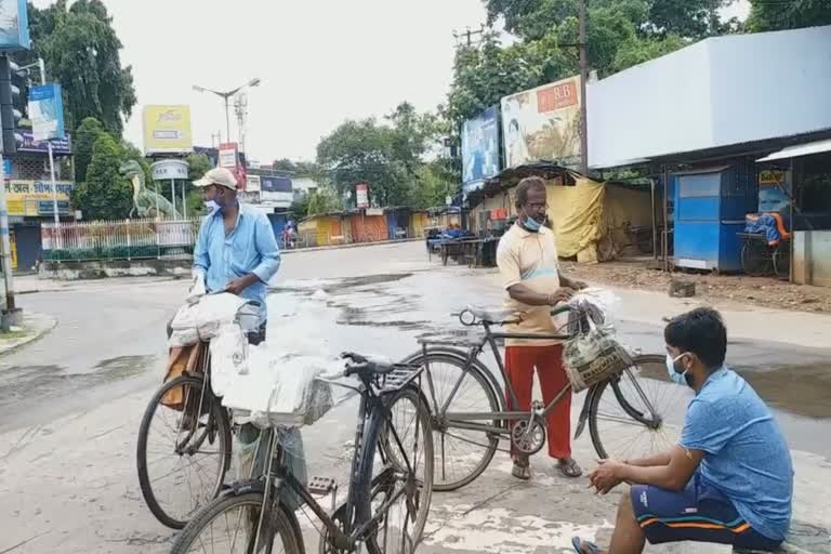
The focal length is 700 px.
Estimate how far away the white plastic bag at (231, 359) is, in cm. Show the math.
Edge pixels: (242, 331), (211, 389)
True size ≈ 32.6 cm
Size in the image = √((242 − 211)² + (389 − 331)²) = 66 px
Distance from the camera = focal length × true size / size in the image = 700 × 32.6 / 66 = 345.8 cm
